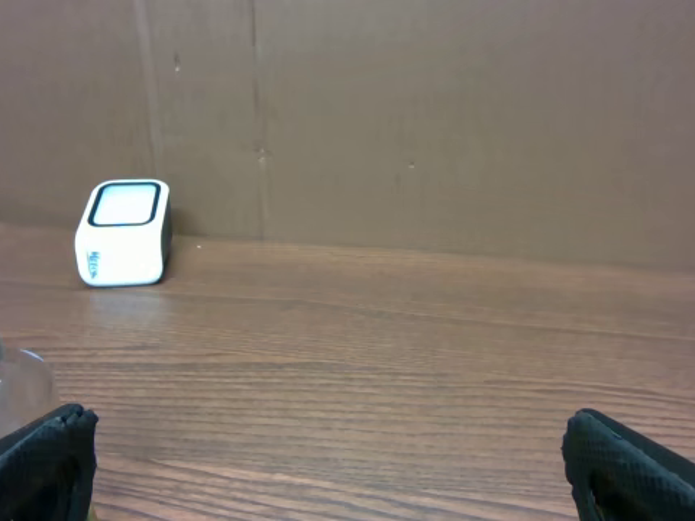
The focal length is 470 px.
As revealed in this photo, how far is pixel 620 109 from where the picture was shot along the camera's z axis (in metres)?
0.528

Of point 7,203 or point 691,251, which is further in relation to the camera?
point 7,203

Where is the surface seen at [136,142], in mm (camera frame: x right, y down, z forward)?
(-278, -156, 613)

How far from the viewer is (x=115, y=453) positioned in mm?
311

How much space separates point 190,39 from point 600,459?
0.598 metres

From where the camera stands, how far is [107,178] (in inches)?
25.26

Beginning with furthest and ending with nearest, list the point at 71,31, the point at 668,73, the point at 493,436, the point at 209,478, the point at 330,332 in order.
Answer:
the point at 71,31 > the point at 668,73 > the point at 330,332 > the point at 493,436 > the point at 209,478

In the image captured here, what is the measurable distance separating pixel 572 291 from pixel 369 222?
10.14 inches

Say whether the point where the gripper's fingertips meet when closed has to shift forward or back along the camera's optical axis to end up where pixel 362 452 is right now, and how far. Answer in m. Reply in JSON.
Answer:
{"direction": "forward", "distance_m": 0.226}

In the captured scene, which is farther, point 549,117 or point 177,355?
point 549,117

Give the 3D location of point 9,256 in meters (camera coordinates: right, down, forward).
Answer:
(-0.422, -0.005, 0.574)

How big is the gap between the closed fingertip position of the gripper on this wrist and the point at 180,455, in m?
0.263

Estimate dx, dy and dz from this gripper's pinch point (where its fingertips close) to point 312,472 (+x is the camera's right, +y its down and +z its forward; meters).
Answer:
(-0.021, 0.103, 0.210)

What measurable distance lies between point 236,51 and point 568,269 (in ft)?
1.592

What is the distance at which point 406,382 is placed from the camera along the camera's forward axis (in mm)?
386

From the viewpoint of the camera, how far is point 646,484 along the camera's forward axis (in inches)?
2.88

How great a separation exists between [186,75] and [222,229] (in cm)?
20.2

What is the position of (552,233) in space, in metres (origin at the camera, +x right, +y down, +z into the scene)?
(0.261, -0.034, 0.600)

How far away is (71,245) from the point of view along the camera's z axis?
0.612 metres

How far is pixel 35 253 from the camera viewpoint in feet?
1.920

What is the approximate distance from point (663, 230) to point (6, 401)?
0.666 m

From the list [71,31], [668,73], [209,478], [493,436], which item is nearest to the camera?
[209,478]

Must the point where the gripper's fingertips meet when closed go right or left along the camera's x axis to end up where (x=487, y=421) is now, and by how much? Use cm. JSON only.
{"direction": "right", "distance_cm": 10.6}

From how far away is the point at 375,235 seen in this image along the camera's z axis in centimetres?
63.0

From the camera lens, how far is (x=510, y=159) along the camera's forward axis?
56.6 centimetres

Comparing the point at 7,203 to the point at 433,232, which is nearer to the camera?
the point at 433,232

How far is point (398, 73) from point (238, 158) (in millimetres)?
227
